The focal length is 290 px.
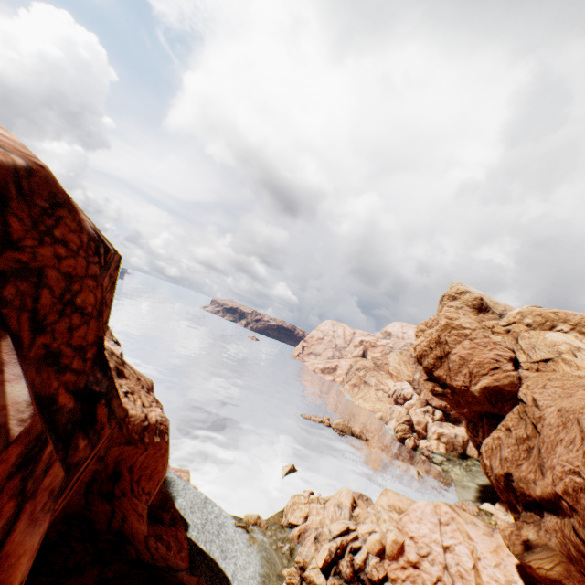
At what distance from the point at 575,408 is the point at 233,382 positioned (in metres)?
70.6

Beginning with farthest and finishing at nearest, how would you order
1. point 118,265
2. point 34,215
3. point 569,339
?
point 569,339 → point 118,265 → point 34,215

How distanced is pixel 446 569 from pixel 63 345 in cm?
3449

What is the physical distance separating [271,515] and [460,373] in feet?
125

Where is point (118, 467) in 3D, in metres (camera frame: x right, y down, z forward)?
(-6.47, 6.51, 10.88)

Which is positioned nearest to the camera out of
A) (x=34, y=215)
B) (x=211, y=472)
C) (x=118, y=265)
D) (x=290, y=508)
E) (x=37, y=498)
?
(x=37, y=498)

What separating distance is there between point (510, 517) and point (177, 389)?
64.6 meters

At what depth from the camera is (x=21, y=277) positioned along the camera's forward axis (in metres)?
4.38

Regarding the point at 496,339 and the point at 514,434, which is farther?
the point at 496,339

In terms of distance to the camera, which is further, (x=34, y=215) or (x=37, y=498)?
(x=34, y=215)

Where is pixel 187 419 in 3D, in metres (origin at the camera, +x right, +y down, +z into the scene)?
(-17.69, 21.40, 49.44)

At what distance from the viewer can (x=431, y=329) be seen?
6091cm

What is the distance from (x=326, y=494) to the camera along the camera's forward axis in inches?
1674

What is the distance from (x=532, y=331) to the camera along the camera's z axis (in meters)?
52.2

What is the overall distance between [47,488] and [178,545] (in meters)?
24.9

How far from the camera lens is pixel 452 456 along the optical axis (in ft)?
246

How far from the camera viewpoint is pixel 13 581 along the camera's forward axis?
11.1 ft

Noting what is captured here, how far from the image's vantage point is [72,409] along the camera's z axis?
4770 mm

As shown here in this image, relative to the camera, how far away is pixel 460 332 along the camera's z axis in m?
54.3

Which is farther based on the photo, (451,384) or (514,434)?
(451,384)

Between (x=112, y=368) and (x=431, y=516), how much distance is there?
30131mm

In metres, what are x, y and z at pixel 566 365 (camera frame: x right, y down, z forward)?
(42.38, 11.25, 45.28)

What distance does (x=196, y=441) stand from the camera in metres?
43.7
